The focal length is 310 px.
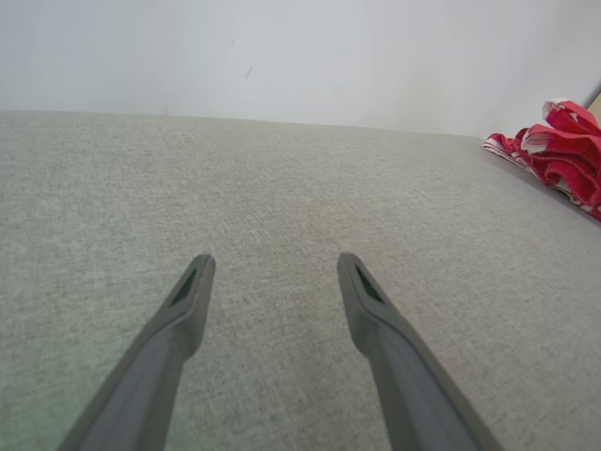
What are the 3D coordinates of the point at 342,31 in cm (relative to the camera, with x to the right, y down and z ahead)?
(6.8, -31.6, 51.4)

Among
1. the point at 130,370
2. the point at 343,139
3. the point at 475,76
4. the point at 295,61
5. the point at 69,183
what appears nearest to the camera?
the point at 130,370

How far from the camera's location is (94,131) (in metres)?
0.19

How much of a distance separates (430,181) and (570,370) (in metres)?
0.16

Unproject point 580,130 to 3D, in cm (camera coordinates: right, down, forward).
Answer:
(28.8, -9.8, 33.5)

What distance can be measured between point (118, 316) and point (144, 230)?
0.142 feet

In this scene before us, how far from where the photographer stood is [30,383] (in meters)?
0.07

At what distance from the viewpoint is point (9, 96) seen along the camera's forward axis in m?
0.33

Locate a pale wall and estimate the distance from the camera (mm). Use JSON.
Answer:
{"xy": [181, 50], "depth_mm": 403}

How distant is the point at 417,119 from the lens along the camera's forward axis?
2.419 ft

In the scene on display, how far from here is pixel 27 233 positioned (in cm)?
10.6

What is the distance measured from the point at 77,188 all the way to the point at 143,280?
6.8 cm

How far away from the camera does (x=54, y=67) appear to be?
337 mm

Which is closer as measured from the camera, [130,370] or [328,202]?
[130,370]

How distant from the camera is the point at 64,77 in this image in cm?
34.8

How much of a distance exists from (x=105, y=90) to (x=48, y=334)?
40.9cm

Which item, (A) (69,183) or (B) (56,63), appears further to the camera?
(B) (56,63)

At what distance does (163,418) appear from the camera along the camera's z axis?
0.06 metres
